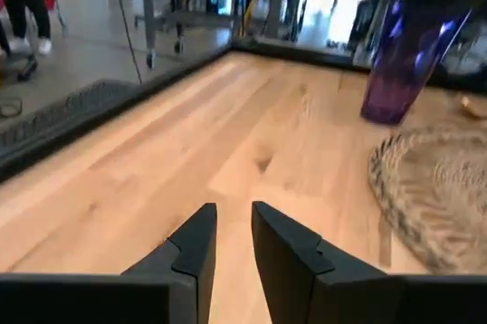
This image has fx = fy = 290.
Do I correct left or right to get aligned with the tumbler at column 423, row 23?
Right.
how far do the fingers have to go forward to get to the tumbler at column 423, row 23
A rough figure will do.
Approximately 0.30 m.
